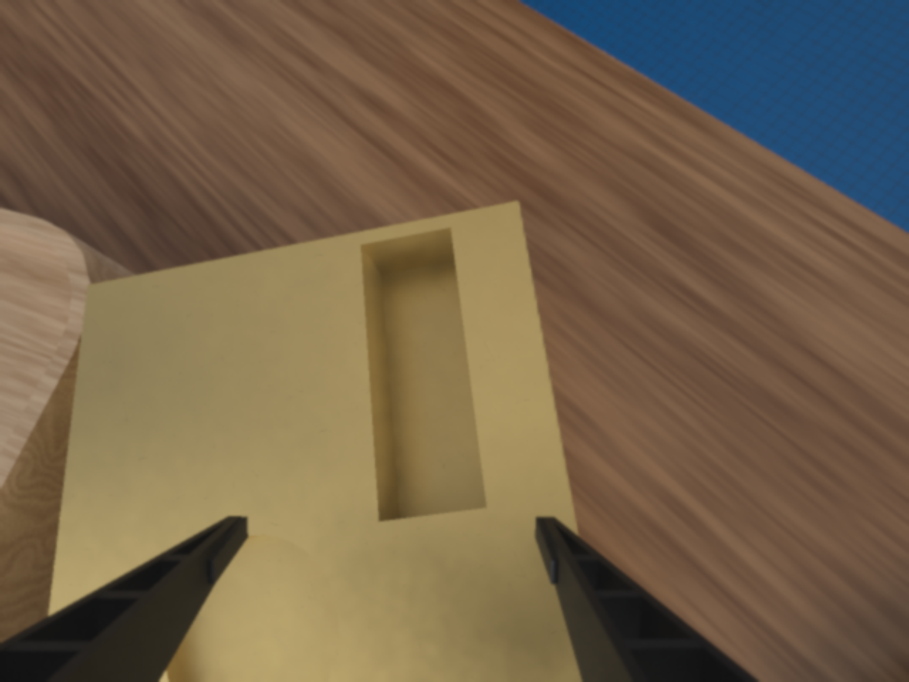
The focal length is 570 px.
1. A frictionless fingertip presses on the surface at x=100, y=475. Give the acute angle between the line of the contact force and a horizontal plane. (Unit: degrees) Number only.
90
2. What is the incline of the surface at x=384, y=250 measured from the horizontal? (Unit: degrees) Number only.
90
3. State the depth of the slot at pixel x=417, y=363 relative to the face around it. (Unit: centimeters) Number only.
2
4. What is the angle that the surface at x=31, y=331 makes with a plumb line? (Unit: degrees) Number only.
90
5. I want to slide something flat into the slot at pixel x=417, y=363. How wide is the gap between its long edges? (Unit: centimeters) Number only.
3
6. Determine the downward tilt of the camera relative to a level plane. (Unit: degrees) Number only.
69
